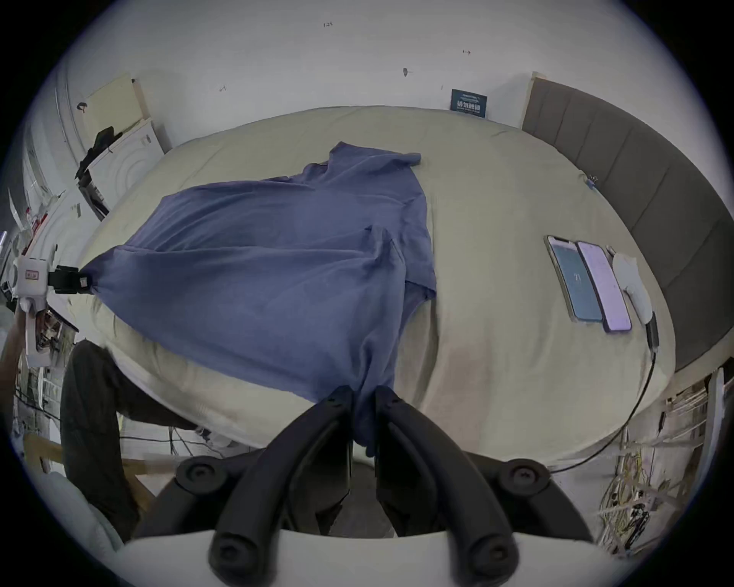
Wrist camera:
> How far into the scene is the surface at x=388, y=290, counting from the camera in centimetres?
Roughly 19.1 centimeters.
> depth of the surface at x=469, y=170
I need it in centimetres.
About 33.8 centimeters from the camera.
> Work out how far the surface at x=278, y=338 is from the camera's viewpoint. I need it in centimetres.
The surface at x=278, y=338 sits about 18.2 centimeters away.
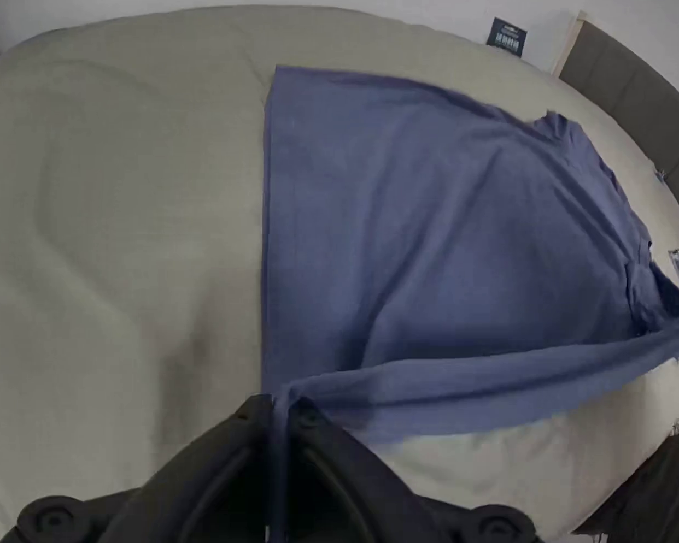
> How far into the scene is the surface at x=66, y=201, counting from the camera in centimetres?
Roughly 18.7 centimeters.
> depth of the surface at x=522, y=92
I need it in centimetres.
About 57.7 centimeters from the camera.
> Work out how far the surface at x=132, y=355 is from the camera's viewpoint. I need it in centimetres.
The surface at x=132, y=355 sits about 15.0 centimeters away.
